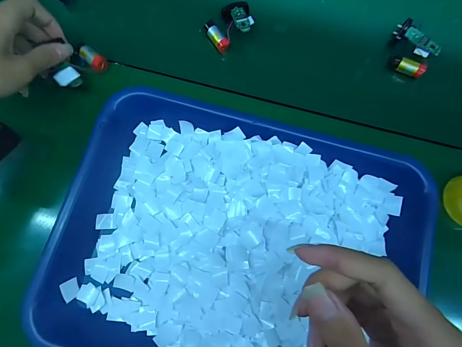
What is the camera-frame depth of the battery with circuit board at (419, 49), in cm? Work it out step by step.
Edge pixels: (423, 33), (394, 71)
Physical size parallel to the image plane ≈ 5.6 cm
Size in the image = √((423 − 394)² + (71 − 33)²) = 48 px
Focal length ≈ 280 px
Depth = focal length × physical size ÷ size in the image = 280 × 5.6 ÷ 48 = 32.7 cm
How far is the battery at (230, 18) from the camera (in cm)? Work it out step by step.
Edge pixels: (209, 40), (248, 5)
Physical size parallel to the image plane ≈ 6.0 cm
Size in the image = √((248 − 209)² + (40 − 5)²) = 52 px
Depth = focal length × physical size ÷ size in the image = 280 × 6.0 ÷ 52 = 32.3 cm
